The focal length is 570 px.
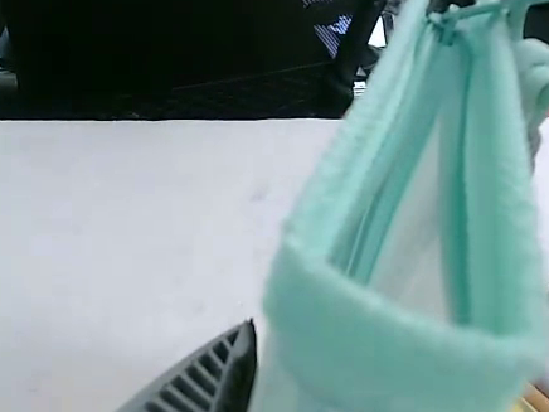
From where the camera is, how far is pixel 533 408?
281 mm

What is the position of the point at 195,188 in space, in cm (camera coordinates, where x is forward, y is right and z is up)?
(37.4, -5.1, 1.1)

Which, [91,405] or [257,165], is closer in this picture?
[91,405]

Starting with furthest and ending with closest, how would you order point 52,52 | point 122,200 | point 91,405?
point 52,52
point 122,200
point 91,405

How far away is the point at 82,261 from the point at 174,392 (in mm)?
215

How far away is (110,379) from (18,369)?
0.041 metres

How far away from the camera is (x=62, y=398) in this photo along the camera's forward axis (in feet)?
0.828

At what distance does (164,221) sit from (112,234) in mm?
32

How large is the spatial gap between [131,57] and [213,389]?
2.028 ft

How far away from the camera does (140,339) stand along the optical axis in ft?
0.926

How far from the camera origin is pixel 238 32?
27.23 inches

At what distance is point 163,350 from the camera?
0.280 m

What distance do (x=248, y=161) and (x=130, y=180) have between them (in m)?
0.084

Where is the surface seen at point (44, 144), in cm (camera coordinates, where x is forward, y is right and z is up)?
(38.8, -15.3, 4.1)

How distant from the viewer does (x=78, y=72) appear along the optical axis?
26.95 inches

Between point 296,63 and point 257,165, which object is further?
point 296,63

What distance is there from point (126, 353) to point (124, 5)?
1.560ft

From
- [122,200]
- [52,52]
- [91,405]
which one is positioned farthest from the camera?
[52,52]

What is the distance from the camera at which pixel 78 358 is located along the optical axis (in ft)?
0.881

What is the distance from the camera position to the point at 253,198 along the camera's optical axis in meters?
0.377

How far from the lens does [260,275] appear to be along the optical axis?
0.327 metres

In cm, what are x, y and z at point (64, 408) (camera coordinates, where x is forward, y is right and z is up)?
(24.9, -9.2, -8.9)
